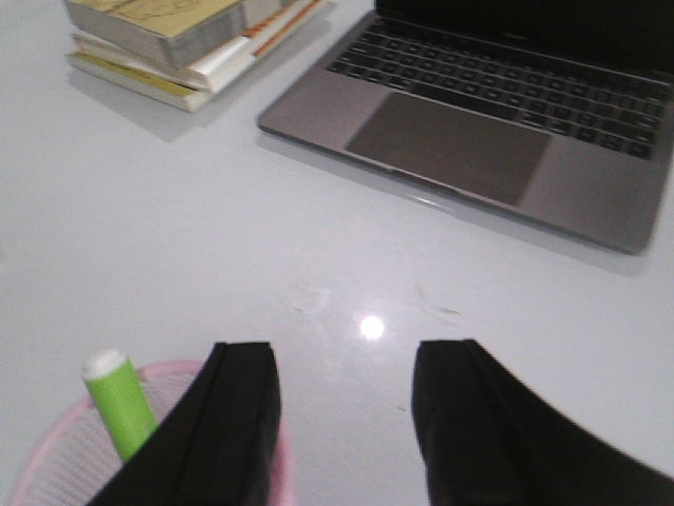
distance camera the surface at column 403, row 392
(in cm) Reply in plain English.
The surface at column 403, row 392 is at a depth of 28.7 cm.
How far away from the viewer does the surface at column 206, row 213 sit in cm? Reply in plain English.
The distance between the lens and the surface at column 206, row 213 is 37.7 cm.
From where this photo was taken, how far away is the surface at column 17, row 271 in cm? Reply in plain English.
The camera depth at the surface at column 17, row 271 is 34.9 cm.
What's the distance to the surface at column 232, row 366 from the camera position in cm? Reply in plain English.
Along the camera's viewing axis, the surface at column 232, row 366 is 10.1 cm out.
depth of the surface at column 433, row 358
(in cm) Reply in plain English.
The distance from the camera to the surface at column 433, row 358 is 10.3 cm.
